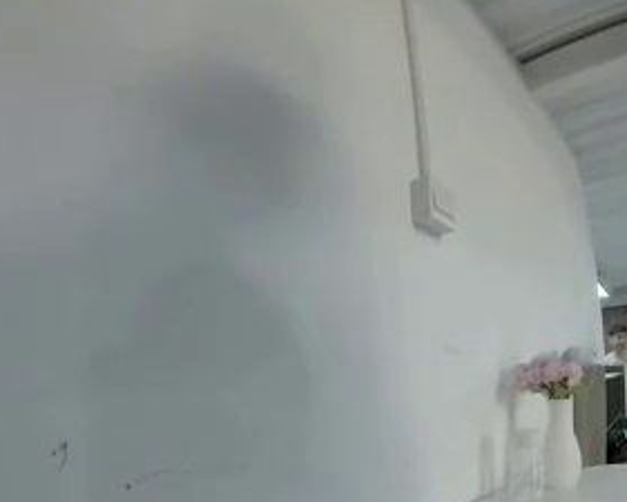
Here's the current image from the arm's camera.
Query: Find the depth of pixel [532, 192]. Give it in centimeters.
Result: 113.0 centimeters
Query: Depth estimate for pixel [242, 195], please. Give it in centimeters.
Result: 41.9 centimeters
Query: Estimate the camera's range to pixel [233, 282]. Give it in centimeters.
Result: 37.9 centimeters
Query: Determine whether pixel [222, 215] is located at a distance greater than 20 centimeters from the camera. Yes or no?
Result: yes
